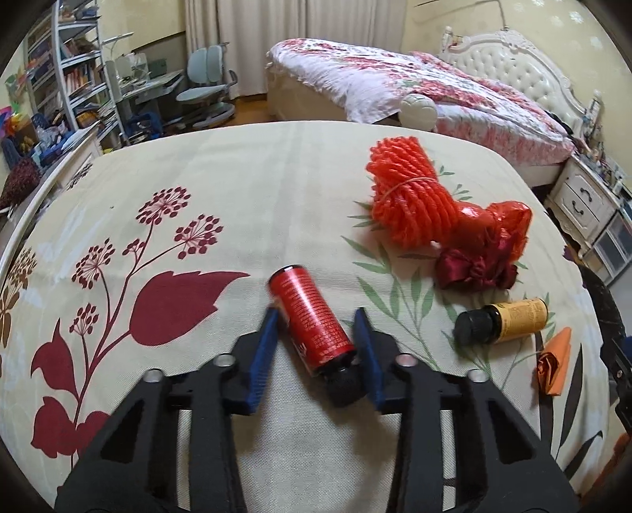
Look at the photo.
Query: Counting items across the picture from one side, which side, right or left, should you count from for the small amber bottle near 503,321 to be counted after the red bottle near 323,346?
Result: Left.
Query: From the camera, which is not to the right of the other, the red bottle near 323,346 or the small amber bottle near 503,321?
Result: The red bottle.
